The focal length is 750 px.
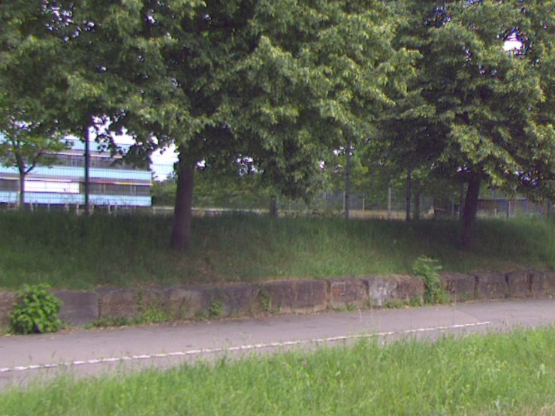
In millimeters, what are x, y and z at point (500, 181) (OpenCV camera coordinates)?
(5008, -579, 16485)

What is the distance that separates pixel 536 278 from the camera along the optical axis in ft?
63.4

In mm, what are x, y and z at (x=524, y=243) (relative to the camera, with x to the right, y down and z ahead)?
(7497, 1050, 22241)

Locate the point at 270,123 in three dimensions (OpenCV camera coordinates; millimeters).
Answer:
(-92, -1266, 11725)

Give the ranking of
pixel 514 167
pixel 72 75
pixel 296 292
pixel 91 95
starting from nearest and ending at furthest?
1. pixel 72 75
2. pixel 91 95
3. pixel 296 292
4. pixel 514 167

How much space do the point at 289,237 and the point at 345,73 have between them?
6305 mm

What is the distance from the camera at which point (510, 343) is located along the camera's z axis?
770cm

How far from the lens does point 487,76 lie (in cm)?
1693

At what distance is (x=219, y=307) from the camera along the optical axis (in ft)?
44.7

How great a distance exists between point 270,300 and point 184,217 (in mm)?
2371

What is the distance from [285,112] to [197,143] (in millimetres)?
1988

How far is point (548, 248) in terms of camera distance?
858 inches

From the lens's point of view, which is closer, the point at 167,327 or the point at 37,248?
the point at 167,327

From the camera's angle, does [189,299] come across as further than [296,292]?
No

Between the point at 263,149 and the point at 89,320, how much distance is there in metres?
3.88

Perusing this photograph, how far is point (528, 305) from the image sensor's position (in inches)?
622

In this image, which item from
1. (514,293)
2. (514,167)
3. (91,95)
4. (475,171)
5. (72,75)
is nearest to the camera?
(72,75)

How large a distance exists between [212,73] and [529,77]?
8187mm

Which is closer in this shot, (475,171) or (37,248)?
(37,248)

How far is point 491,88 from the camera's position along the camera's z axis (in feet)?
56.6

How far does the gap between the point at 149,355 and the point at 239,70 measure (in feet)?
15.8

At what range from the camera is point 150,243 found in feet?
49.0

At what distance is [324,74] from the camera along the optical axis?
37.8ft
